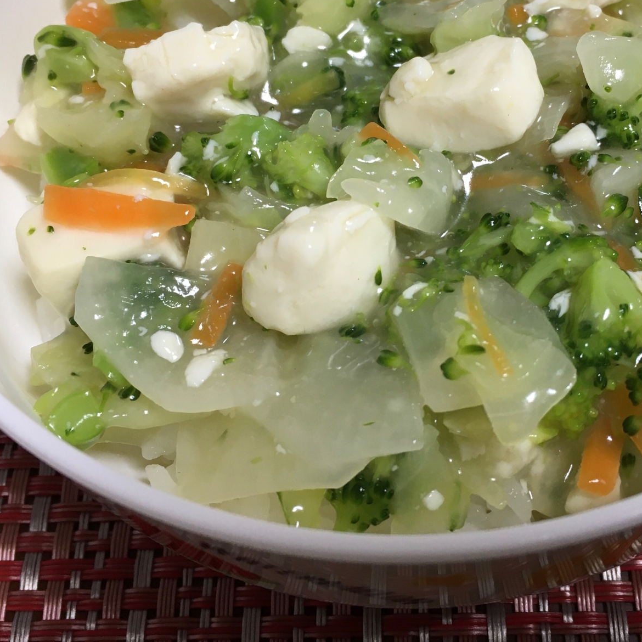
need width of the orange vegetable located at (x=110, y=209)
Use inches.
Answer: Approximately 0.2 inches.
need width of the crumbled tofu located at (x=465, y=96)
Use inches.
Answer: Approximately 0.6 inches.
need width of the diced tofu chunk located at (x=76, y=246)
Use inches.
Answer: Approximately 0.7 inches.
Quick question, how long is the orange vegetable located at (x=110, y=209), in inches?
Answer: Approximately 0.8 inches.
